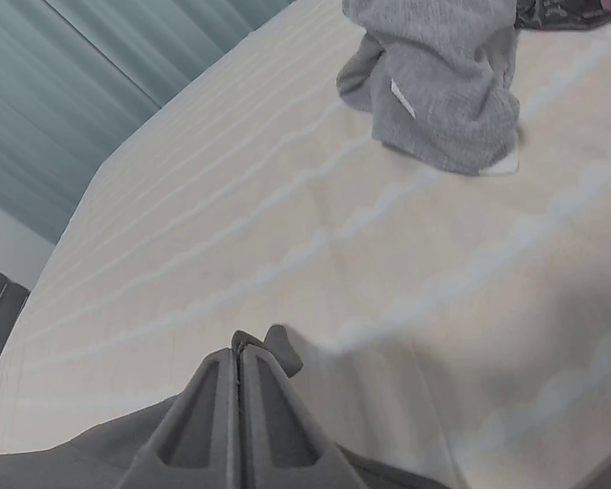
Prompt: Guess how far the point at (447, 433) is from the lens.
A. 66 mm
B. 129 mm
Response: B

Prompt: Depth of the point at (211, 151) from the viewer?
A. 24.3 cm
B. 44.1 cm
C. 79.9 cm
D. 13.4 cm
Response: B

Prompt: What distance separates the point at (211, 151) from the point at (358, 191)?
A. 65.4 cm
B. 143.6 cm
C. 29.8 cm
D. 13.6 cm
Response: C

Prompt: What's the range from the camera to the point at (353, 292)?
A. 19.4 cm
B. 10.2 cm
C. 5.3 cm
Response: A

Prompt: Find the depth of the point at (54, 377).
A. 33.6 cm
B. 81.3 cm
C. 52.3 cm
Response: A

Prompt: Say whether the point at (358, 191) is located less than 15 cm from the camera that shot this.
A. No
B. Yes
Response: A

